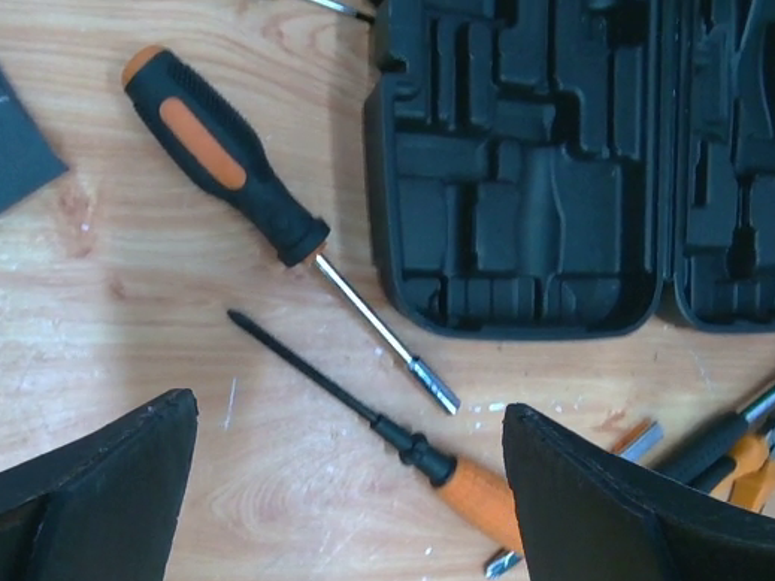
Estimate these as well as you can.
Query: If tape were laid horizontally from the left edge of the picture, which would it reach using less tape, the black-and-orange screwdriver @ (332, 5) or the thin screwdriver @ (206, 136)?
A) the black-and-orange screwdriver
B) the thin screwdriver
Result: B)
Query: Camera's view: is rightward or leftward the way to push the black-and-orange screwdriver @ (332, 5) so it ends up touching the thin screwdriver @ (206, 136)?
A) leftward
B) rightward
Result: A)
Query: Cropping away the lower part of the picture bit by bit, which of the black-and-orange screwdriver @ (332, 5) or the thin screwdriver @ (206, 136) is the last to remain?
A) the black-and-orange screwdriver
B) the thin screwdriver
Result: A)
